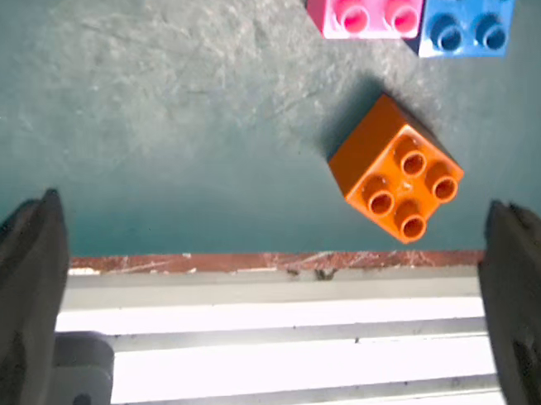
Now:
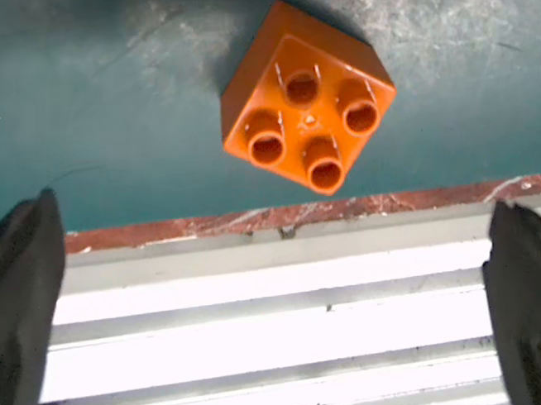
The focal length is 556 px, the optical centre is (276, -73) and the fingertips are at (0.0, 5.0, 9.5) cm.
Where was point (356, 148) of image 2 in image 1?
[431, 211]
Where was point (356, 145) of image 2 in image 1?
[432, 208]
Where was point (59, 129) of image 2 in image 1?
[207, 168]
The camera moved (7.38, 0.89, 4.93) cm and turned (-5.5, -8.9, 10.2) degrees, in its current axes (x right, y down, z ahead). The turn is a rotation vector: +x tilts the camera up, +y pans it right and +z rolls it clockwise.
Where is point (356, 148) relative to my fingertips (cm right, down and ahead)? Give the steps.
Same point in image 1: (431, 211)
Lens distortion: small
With the camera's turn undone = (431, 211) rotated by (5.5, 8.9, -10.2) degrees = (565, 123)
Shift in x = 565 - 356 = 209 px
Pixels from centre = 565 - 276 = 289 px
Depth = (focal length × move right - pixels from centre × move ahead) / shift = (556 × 7.38 - 289 × 4.93) / 209 = (4103.28 - 1424.77) / 209 = 2678.51 / 209 = 12.8 cm
Right of the camera ≈ 1.9 cm
Down from the camera ≈ 4.8 cm
Offset = (right, down, depth) - fingertips = (1.9, 4.8, 12.8) - (0.0, 5.0, 9.5) = (1.9, -0.2, 3.3) cm
Between the fingers? no
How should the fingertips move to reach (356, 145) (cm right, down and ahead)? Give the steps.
Same point in image 1: (432, 208)
Lens distortion: small
With the camera's turn undone = (432, 208) rotated by (5.5, 8.9, -10.2) degrees = (566, 120)
Shift in x = 566 - 356 = 210 px
Pixels from centre = 566 - 276 = 290 px
Depth = (focal length × move right - pixels from centre × move ahead) / shift = (556 × 7.38 - 290 × 4.93) / 210 = (4103.28 - 1429.7) / 210 = 2673.58 / 210 = 12.7 cm
Right of the camera ≈ 1.8 cm
Down from the camera ≈ 4.7 cm
Offset = (right, down, depth) - fingertips = (1.8, 4.7, 12.7) - (0.0, 5.0, 9.5) = (1.8, -0.3, 3.2) cm
Between the fingers? no
